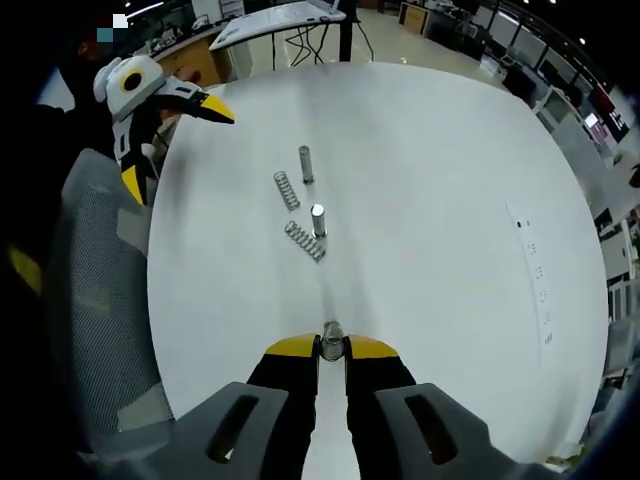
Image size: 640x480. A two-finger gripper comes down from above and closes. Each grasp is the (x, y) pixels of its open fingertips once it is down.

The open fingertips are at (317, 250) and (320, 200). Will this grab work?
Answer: Yes

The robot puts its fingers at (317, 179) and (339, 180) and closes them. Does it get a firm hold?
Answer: No

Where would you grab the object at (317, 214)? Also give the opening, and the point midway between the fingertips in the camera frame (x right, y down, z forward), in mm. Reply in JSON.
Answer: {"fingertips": [[298, 244], [339, 206]], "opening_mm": 58, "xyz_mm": [-9, -20, 212]}

